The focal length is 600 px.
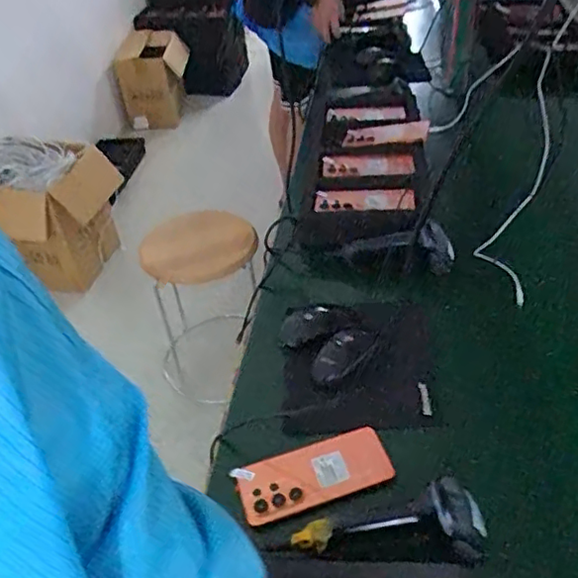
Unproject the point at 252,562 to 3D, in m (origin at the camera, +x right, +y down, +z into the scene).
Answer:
(-0.023, 0.176, 0.382)

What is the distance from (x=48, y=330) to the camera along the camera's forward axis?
0.910 feet

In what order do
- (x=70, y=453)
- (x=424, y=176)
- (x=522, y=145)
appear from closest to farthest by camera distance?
(x=70, y=453) < (x=424, y=176) < (x=522, y=145)

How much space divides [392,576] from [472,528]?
0.09m

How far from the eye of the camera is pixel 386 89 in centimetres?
135.7

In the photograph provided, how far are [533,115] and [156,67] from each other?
6.651 feet

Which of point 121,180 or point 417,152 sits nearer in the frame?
point 417,152

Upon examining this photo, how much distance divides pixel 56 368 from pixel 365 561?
0.39 metres

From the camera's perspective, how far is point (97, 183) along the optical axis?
2.01m

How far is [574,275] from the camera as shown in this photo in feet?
2.62

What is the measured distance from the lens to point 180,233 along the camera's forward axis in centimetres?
164.4

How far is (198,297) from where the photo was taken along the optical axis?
5.382 feet

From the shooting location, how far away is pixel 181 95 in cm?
274.1

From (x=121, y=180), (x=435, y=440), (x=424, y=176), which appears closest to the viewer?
(x=435, y=440)

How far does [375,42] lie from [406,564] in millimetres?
1373

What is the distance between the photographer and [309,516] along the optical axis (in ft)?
2.03

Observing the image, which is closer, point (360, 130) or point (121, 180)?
point (360, 130)

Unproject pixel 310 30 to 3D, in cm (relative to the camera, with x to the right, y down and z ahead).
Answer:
(6.1, -69.1, 163.6)

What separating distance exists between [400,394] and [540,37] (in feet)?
3.89

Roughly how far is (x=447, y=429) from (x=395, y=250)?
303 millimetres

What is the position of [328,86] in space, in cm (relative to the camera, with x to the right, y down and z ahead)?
(9.5, -47.4, 142.9)

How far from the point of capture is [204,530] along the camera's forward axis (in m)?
0.36
